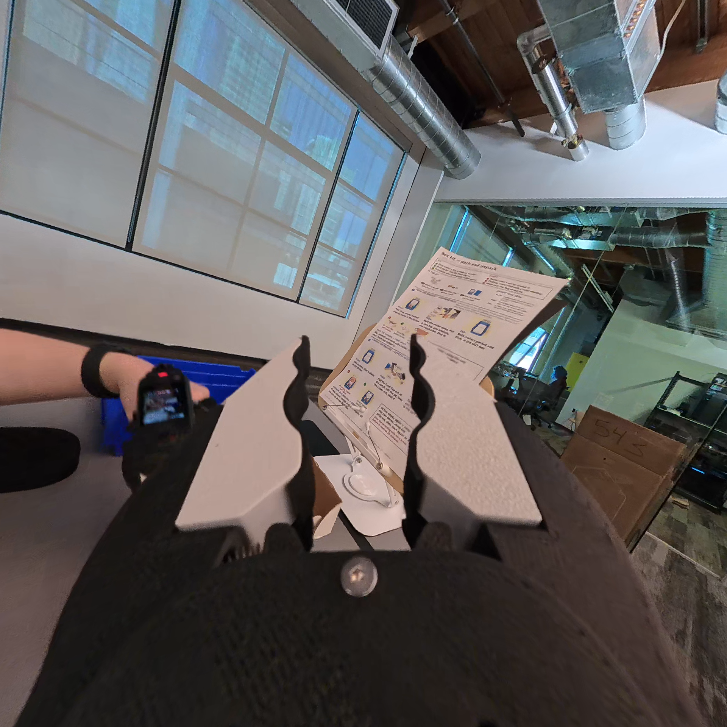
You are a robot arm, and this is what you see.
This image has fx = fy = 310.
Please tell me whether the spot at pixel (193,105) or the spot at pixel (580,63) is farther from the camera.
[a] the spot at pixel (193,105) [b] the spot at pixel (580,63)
a
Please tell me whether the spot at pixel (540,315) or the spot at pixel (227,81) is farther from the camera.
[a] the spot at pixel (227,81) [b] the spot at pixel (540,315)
a
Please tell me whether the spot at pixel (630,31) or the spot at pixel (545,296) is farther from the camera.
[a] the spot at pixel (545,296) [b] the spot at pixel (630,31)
b
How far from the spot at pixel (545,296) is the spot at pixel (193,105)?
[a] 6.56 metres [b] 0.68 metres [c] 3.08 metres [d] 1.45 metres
c
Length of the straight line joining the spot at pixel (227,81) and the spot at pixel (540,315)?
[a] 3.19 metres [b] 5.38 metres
a
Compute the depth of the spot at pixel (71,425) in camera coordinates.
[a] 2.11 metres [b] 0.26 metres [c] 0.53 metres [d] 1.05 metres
c
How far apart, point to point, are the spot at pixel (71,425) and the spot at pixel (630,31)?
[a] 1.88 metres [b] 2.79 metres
b
